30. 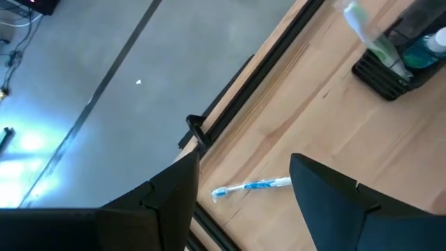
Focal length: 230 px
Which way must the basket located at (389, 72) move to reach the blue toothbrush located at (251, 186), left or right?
left

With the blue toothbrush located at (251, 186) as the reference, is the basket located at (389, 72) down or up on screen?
up

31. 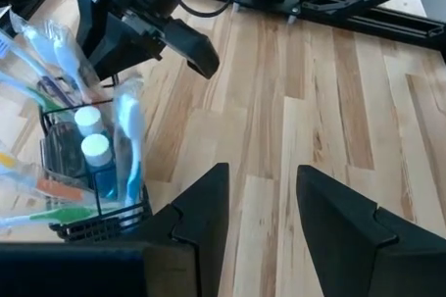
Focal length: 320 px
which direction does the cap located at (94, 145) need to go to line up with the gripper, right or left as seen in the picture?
right

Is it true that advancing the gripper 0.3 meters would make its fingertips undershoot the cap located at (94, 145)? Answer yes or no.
no

